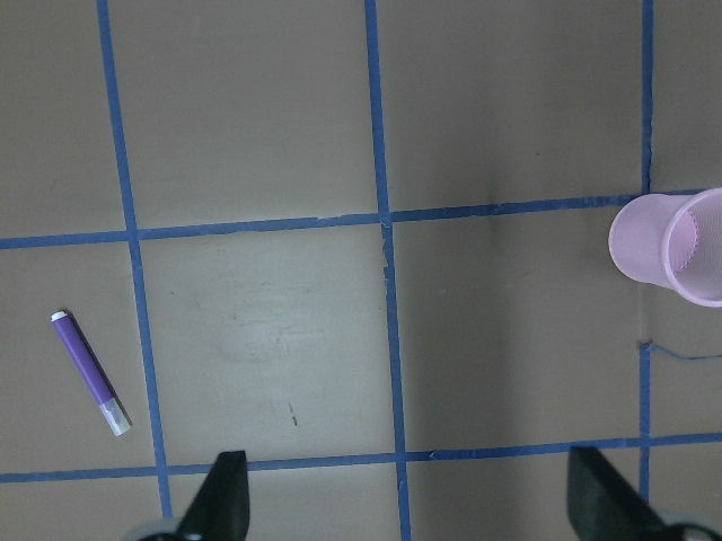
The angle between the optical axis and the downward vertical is 8°.
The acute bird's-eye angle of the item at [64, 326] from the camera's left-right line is 65°.
